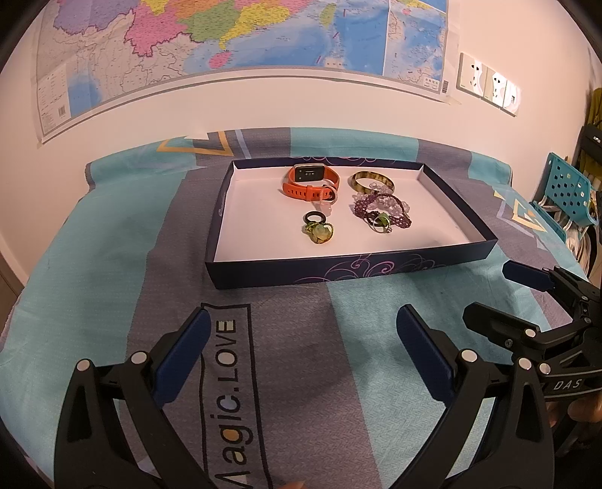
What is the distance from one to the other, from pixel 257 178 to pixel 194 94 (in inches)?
7.89

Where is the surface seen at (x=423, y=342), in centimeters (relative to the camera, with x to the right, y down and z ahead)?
(4.8, 4.0, 7.7)

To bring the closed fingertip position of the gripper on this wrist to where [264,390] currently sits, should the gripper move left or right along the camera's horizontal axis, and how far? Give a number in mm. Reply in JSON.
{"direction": "left", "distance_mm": 23}

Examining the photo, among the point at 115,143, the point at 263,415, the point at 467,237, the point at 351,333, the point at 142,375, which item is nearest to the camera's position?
the point at 142,375

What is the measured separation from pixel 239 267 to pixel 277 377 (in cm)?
8.0

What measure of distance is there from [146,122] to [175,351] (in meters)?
0.421

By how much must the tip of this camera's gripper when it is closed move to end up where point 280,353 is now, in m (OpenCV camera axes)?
(-0.014, 0.039, 0.011)

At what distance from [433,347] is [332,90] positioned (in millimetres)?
391

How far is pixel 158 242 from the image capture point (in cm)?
20.8

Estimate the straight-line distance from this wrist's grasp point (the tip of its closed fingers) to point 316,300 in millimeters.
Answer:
46

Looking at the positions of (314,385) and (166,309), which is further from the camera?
(166,309)

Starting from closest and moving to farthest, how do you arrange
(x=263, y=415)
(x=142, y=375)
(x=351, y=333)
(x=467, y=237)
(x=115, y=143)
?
(x=142, y=375), (x=263, y=415), (x=351, y=333), (x=467, y=237), (x=115, y=143)

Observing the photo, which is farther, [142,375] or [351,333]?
[351,333]

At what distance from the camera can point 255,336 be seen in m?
0.149

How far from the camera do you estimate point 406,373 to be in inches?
5.10

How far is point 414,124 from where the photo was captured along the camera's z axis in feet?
1.234

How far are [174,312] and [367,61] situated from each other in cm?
43.9

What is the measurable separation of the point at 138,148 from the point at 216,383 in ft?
1.368

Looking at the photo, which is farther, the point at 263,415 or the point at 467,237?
the point at 467,237

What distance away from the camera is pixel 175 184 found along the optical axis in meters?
0.294

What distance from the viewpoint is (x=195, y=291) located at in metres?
0.170

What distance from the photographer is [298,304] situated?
0.559 ft

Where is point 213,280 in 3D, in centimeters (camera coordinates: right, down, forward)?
(-6.8, 2.8, 16.6)

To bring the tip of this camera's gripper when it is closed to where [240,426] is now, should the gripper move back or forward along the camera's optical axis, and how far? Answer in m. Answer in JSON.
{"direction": "back", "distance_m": 0.030}

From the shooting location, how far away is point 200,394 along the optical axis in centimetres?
11.2

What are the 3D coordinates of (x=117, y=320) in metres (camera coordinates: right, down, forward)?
(-0.154, 0.065, 0.139)

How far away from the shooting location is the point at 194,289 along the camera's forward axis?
0.171 metres
